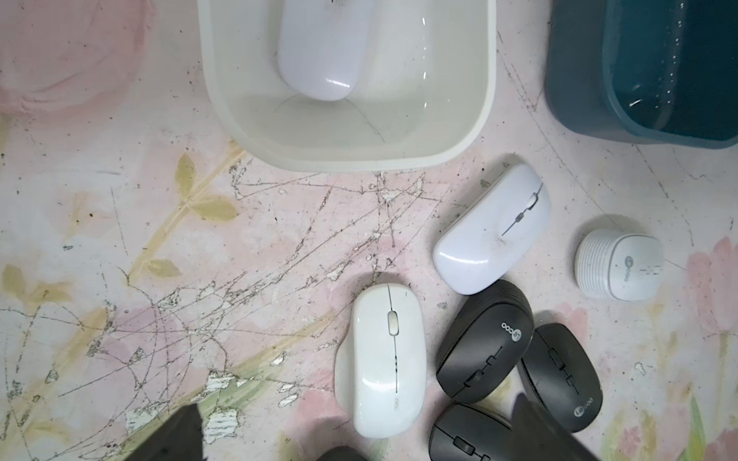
Query: depth from camera for the spot at column 562, row 164
No need to be exact. Tell me briefly.
Result: The depth is 312 millimetres.
Query: Out of the spot at column 523, row 439 and the spot at column 393, row 38, which one is the farther away? Tell me briefly.
Result: The spot at column 393, row 38 is the farther one.
Query: Tell me if the spot at column 157, row 85 is farther away than the spot at column 696, row 24.
Result: no
Query: The spot at column 160, row 266 — depth? No need to be exact. Tell me briefly.
Result: Maybe 227 millimetres.
Query: What is the distance between the camera and the spot at column 543, row 145? No need to be exact. Tell me briefly.
Result: Somewhere near 305 millimetres.
